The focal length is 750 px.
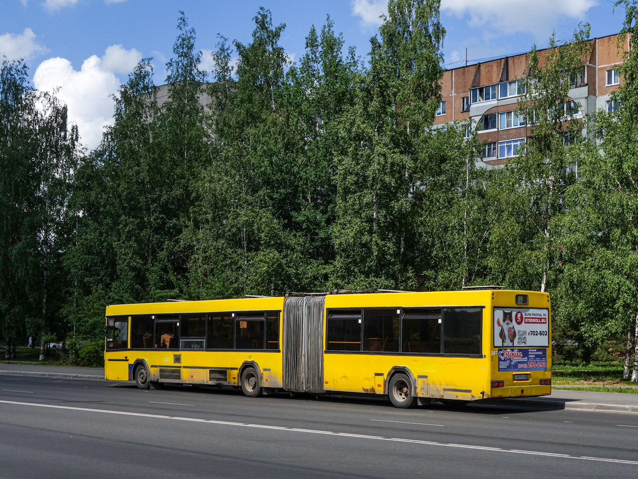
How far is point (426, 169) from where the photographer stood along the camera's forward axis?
37.3 m

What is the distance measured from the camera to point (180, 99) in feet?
185

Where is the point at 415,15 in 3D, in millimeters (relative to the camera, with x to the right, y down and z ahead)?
(5364, -12378, 41700)

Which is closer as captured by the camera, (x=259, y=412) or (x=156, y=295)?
(x=259, y=412)

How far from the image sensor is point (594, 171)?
29.1 meters

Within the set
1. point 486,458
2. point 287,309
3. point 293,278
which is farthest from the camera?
point 293,278

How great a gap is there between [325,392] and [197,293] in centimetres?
1826

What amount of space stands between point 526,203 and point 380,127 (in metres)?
7.52

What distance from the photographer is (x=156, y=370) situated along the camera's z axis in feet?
82.4

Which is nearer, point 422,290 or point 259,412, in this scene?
point 259,412

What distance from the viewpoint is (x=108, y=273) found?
47.2 meters

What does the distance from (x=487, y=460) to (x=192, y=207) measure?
3698 centimetres

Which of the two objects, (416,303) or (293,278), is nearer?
(416,303)

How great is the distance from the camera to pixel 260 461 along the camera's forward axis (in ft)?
31.9

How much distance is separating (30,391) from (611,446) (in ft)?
60.6

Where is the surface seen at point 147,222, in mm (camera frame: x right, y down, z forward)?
(-10550, -1035, 46254)

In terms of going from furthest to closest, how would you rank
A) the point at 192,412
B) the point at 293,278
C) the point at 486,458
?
the point at 293,278, the point at 192,412, the point at 486,458

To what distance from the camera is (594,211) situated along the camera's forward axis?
28.3 metres

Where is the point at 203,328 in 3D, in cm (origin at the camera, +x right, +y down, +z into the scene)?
(-367, 283, 2385)

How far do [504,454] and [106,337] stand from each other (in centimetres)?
1988

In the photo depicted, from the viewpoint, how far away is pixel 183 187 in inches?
1899

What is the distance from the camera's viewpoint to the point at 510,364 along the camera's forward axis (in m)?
17.5

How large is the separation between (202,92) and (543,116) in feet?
93.0
